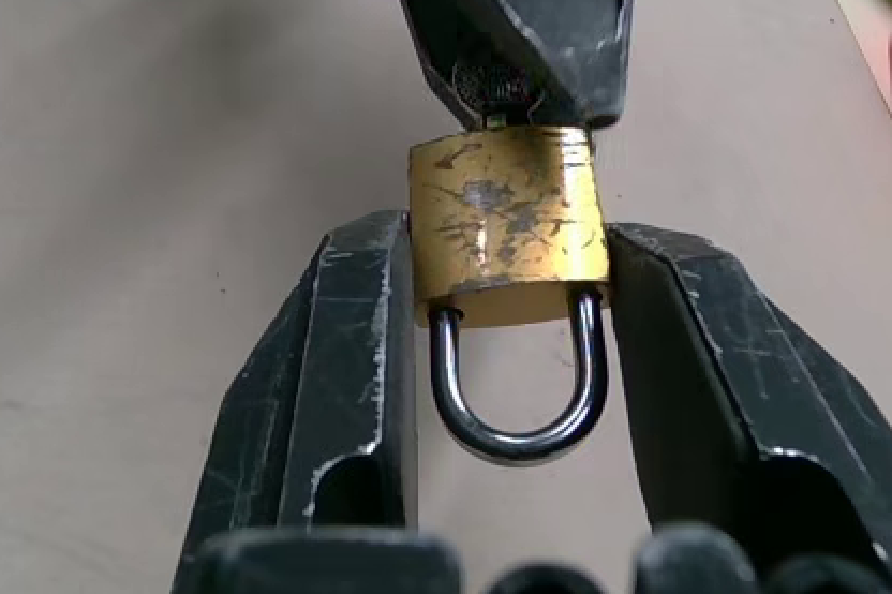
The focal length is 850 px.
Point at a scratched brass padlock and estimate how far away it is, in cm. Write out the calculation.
Position in the image: (507, 226)
Edge pixels: (501, 129), (524, 463)
Span in the image = sqrt((524 - 501)^2 + (463 - 129)^2) = 335 px
Real span ≈ 3.8 cm
Distance from the camera = focal length * real span / span in the image = 850 * 3.8 / 335 = 9.6 cm
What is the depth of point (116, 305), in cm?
15.4
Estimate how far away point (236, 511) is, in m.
0.059
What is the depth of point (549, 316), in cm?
10.4
